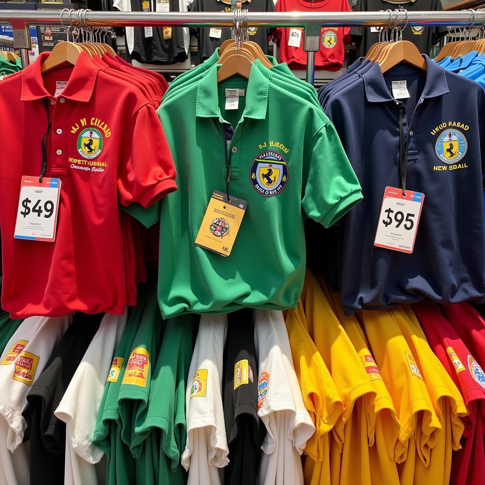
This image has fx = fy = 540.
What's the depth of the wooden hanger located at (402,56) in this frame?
About 43.3 inches.
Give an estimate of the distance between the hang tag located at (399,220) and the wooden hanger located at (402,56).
About 13.4 inches.
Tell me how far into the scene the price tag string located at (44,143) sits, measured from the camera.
About 40.6 inches.
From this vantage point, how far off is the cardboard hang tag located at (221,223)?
About 41.2 inches.
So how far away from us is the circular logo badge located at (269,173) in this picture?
About 40.8 inches.
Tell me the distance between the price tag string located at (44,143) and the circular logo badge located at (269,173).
About 17.2 inches.
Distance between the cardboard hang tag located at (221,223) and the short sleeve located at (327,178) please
About 8.8 inches.
